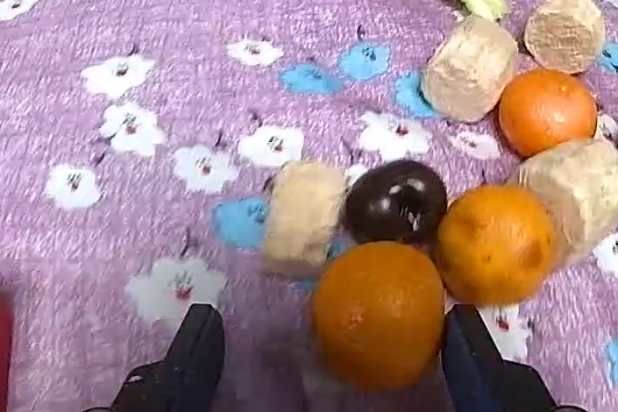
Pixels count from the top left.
With a gradient filter shading the upper part of the frame, which of the orange at (376,307) or the dark round fruit at (395,200) receives heavier shading? -> the dark round fruit
Sorting by position in the frame with the highest in the image listed first, which of the orange at (376,307) or the dark round fruit at (395,200) comes first? -> the dark round fruit
Should the camera pan right to bring the pale chunk at (468,69) to the centre of the shot? -> yes
